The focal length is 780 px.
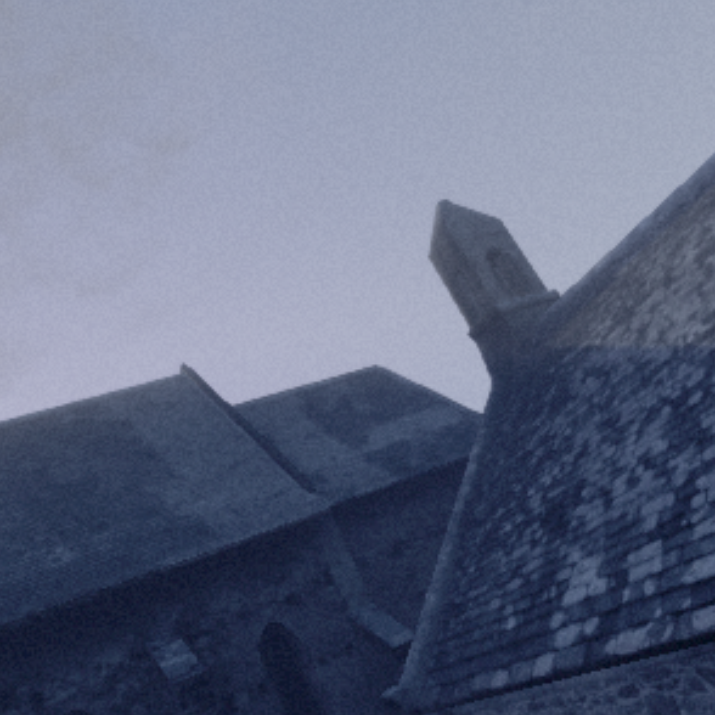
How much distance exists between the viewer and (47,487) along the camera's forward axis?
695 inches

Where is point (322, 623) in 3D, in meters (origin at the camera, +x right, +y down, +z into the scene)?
(-0.83, 5.73, 16.48)

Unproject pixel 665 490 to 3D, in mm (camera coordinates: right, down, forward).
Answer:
(3994, 1805, 11017)

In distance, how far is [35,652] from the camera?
13.9 m

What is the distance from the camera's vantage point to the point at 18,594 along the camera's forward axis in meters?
14.5

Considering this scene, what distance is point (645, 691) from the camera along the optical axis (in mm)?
10132

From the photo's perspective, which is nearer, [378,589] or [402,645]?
[402,645]

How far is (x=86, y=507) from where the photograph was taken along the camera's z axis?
56.1 ft

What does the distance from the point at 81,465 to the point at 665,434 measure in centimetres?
1317

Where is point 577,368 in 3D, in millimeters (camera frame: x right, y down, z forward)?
(4053, 263, 15568)

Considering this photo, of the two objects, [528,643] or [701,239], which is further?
[701,239]

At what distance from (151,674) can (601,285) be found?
11853 mm

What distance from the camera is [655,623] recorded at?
32.0 ft

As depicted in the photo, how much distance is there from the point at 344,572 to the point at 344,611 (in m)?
0.86

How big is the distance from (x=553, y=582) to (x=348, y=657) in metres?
5.82

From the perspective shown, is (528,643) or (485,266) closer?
(528,643)

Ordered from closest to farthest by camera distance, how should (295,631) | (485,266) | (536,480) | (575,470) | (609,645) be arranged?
(609,645) → (575,470) → (536,480) → (295,631) → (485,266)

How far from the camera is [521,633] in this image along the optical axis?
40.9 feet

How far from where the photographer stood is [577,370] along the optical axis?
1551 centimetres

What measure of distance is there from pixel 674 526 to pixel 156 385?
50.9 ft

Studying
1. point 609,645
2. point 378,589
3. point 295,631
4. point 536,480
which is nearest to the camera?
point 609,645

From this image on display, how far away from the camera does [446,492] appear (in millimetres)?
19844

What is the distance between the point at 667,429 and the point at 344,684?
28.0ft
